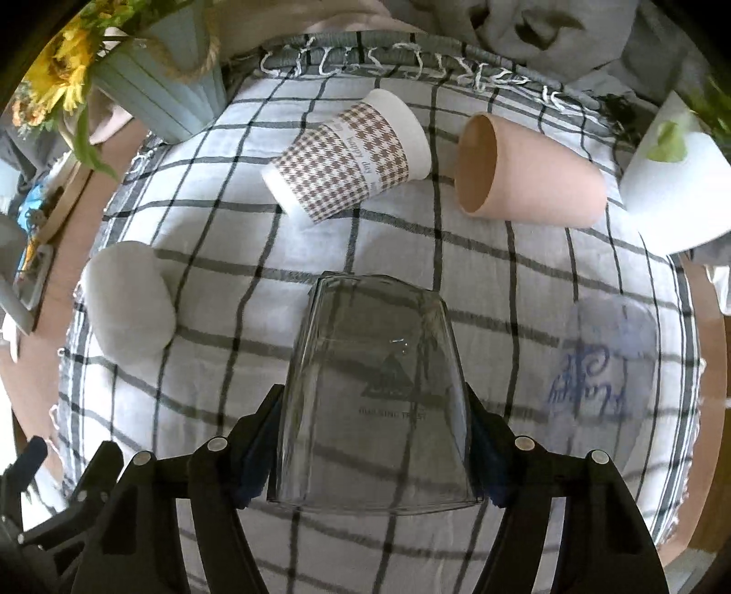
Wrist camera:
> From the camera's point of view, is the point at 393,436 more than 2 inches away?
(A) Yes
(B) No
(A) Yes
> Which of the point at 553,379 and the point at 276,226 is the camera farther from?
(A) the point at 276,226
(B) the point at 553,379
(A) the point at 276,226
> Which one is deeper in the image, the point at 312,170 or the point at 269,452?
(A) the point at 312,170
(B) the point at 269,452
(A) the point at 312,170
